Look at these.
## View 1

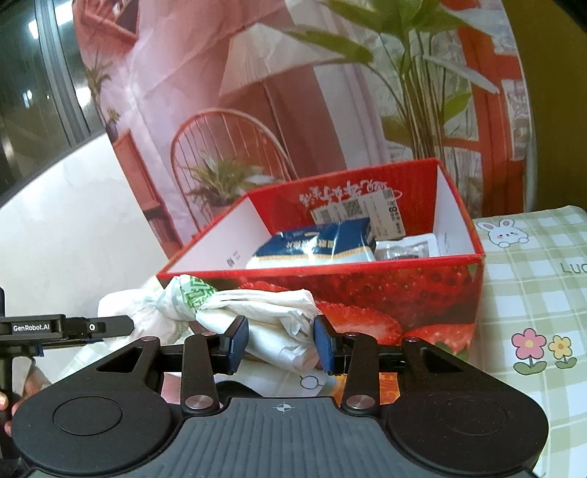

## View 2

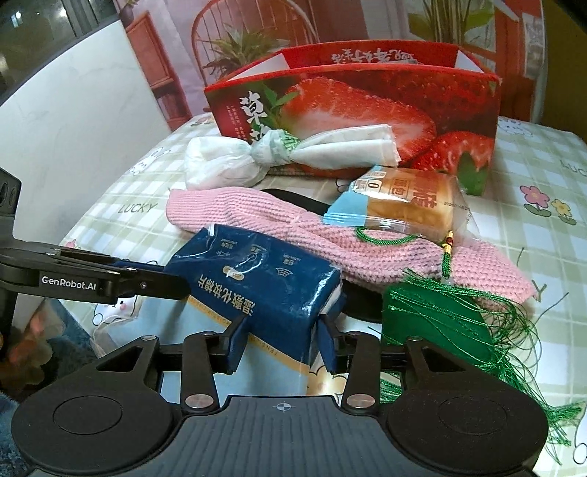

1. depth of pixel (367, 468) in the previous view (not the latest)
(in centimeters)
Its depth is about 3.6cm.
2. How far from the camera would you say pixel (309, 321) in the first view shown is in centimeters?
12.7cm, roughly.
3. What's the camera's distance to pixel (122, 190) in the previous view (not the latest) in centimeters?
107.1cm, roughly.
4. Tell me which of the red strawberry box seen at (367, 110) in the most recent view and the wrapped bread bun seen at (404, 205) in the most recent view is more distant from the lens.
The red strawberry box is further away.
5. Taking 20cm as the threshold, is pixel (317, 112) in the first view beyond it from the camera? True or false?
True.
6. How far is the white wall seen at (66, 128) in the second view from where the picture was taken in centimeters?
Roughly 80.7cm from the viewpoint.
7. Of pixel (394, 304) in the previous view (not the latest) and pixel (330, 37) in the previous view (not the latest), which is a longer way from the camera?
Looks like pixel (330, 37) in the previous view (not the latest).
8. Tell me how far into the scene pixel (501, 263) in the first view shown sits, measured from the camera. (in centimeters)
Approximately 27.6cm.
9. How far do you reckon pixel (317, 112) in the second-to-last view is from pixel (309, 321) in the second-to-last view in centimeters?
I'd say 48.1cm.
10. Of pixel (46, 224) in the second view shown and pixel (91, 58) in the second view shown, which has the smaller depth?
Pretty sure it's pixel (91, 58) in the second view shown.
